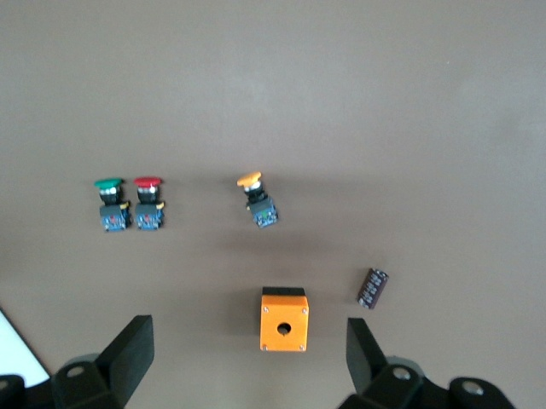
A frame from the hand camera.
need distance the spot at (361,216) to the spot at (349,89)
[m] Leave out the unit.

0.196

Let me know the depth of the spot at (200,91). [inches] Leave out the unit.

19.0

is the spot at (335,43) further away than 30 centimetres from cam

Yes

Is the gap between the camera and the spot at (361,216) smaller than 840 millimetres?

Yes

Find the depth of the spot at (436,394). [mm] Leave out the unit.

102

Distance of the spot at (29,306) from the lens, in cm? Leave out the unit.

55.4

